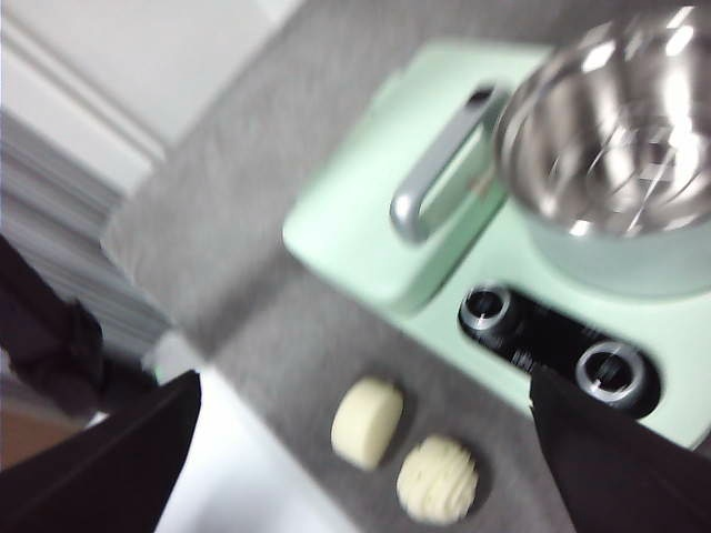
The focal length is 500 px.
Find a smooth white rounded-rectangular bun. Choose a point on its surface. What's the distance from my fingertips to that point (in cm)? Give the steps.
Where the fingertips would meet: pixel (368, 385), depth ≈ 12.3 cm
Smooth white rounded-rectangular bun: pixel (367, 419), depth ≈ 38.2 cm
Forward = object depth − fingertip depth = 38.2 − 12.3 = 25.9 cm
Right of the fingertips ≈ 0.1 cm
Down from the fingertips ≈ 8.8 cm
Total distance = √(forward² + right² + down²) = √(25.9² + 0.1² + 8.8²) = 27.4 cm
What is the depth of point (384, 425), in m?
0.392
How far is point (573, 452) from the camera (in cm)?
10.0
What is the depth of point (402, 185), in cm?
35.8
